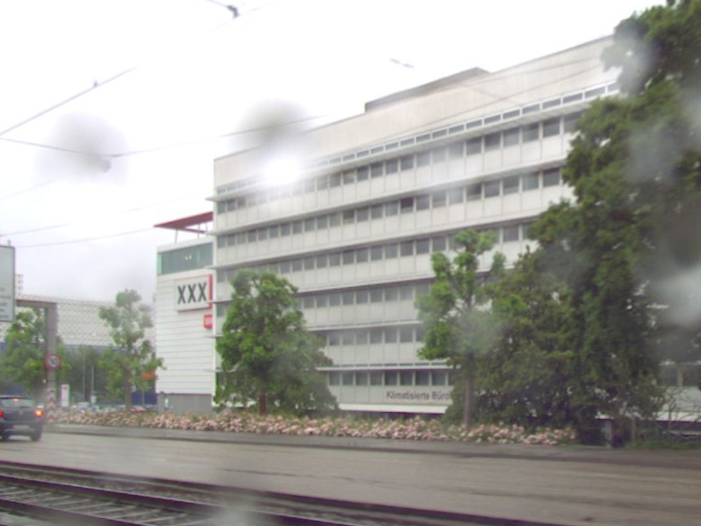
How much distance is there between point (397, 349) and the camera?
236ft

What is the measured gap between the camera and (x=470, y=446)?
26.7 m

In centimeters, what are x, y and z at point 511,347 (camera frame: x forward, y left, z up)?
(4173, -773, -388)

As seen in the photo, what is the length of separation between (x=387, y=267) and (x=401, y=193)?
241 inches

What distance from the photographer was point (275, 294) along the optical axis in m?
36.2

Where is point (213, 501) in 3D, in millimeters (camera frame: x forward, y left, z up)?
(12732, 1956, -3319)

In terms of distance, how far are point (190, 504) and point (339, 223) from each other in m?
67.1

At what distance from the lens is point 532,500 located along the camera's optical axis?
11.6 metres

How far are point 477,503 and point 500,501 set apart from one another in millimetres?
316

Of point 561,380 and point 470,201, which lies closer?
point 561,380

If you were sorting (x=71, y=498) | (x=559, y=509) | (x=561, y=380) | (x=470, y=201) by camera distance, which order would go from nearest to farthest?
1. (x=559, y=509)
2. (x=71, y=498)
3. (x=561, y=380)
4. (x=470, y=201)

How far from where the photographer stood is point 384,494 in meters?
13.0

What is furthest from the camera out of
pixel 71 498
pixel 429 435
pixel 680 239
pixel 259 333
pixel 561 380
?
pixel 561 380

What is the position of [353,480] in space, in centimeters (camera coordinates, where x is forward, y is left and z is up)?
(1515, -6, -364)

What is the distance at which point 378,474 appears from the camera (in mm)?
16612

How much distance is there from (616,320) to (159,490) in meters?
13.3

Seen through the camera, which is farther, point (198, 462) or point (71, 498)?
point (198, 462)

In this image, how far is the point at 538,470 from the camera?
16879 millimetres

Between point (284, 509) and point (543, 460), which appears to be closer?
point (284, 509)

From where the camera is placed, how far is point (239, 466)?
18.3 m

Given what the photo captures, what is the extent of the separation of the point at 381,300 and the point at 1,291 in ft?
118

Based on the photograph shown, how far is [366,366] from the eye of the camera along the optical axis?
245 ft

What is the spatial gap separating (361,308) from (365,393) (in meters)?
7.05
